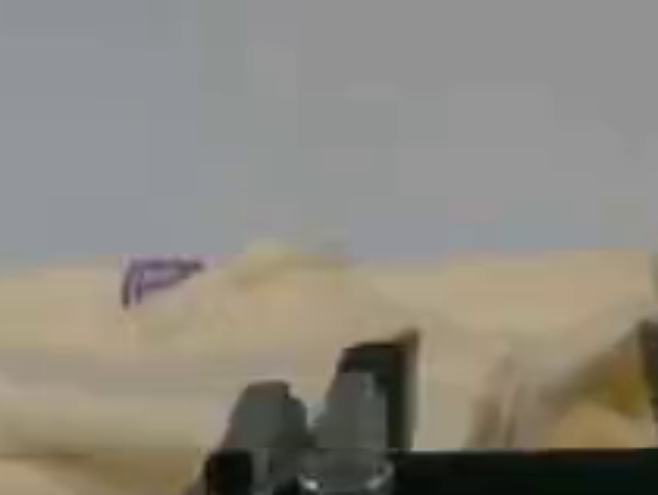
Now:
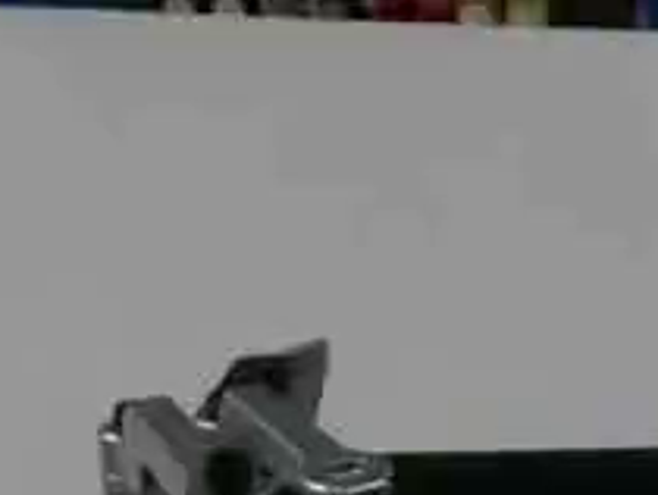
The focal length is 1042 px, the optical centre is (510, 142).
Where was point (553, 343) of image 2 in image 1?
[600, 185]
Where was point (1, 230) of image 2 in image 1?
[21, 84]
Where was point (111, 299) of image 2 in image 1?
[138, 148]
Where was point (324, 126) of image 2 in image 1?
out of view
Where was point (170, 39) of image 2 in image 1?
out of view
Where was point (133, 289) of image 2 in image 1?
[160, 139]
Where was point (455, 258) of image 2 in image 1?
[494, 106]
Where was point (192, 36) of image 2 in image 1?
out of view
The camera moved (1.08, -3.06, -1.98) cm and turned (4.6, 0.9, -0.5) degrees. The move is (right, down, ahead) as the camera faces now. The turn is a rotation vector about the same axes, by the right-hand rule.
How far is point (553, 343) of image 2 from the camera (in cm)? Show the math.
In image 1: (600, 185)
Lens distortion: small
With the camera's turn undone = (600, 185) rotated by (-4.6, -0.9, 0.5) degrees = (583, 270)
Disparity in y = 270 - 343 = -73 px
Pixels from centre = 270 - 142 = 128 px
Depth = (focal length * move down - pixels from centre * move ahead) / disparity = (1042 * (-3.06) - 128 * (-1.98)) / (-73) = (-3188.52 - (-253.44)) / (-73) = -2935.08 / (-73) = 40.2 cm
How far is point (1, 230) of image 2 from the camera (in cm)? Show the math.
In image 1: (21, 84)
Lens distortion: small
With the camera's turn undone = (21, 84) rotated by (-4.6, -0.9, 0.5) degrees = (2, 163)
Disparity in y = 163 - 230 = -67 px
Pixels from centre = 163 - 142 = 21 px
Depth = (focal length * move down - pixels from centre * move ahead) / disparity = (1042 * (-3.06) - 21 * (-1.98)) / (-67) = (-3188.52 - (-41.58)) / (-67) = -3146.94 / (-67) = 47.0 cm
